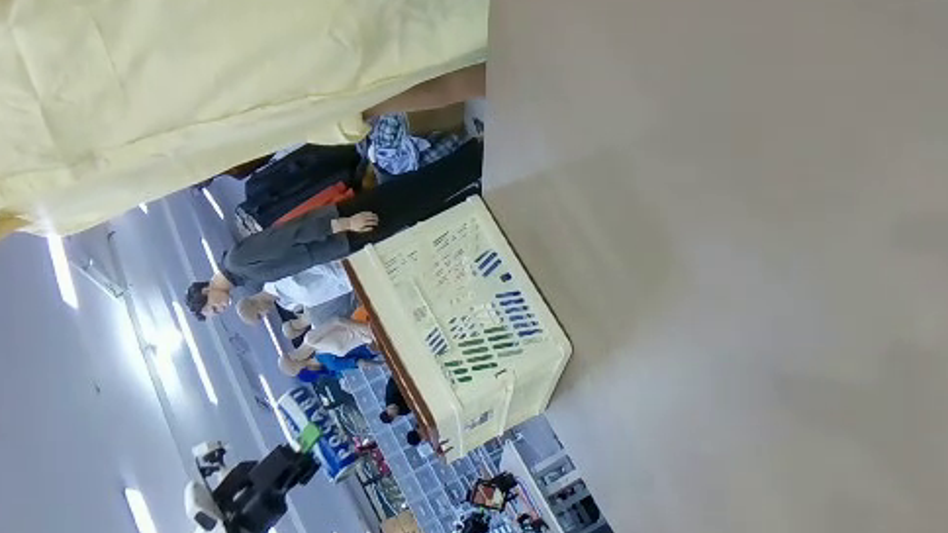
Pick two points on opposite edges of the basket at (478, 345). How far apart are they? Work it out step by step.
Physical span ~ 20.4 cm
Opposite edges: (392, 363), (531, 285)
Apparent span = sqrt((531 - 392)**2 + (363 - 285)**2) = 159 px
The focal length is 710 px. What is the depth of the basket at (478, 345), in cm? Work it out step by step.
Depth = focal length * physical span / apparent span = 710 * 20.4 / 159 = 91.1 cm
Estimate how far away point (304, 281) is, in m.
3.847
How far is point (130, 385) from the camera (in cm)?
423.0
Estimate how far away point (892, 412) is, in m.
0.359
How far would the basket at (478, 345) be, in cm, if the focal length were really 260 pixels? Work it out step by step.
Depth = focal length * physical span / apparent span = 260 * 20.4 / 159 = 33.4 cm
